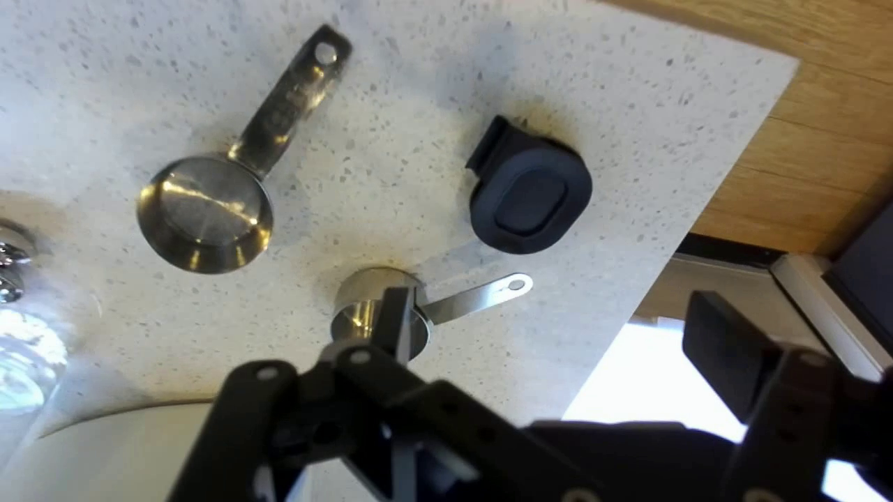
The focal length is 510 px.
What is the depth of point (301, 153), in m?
0.25
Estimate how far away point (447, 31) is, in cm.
21.4
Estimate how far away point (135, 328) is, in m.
0.32
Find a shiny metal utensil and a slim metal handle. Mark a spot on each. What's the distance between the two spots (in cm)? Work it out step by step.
Shiny metal utensil: pixel (203, 204), depth ≈ 23.0 cm
Slim metal handle: pixel (314, 68), depth ≈ 21.5 cm
Difference in the image plane ≈ 7.8 cm
Depth difference = 23.0 - 21.5 = 1.5 cm
Total distance = √(difference in the image plane² + depth difference²) = √(7.8² + 1.5²) = 7.9 cm
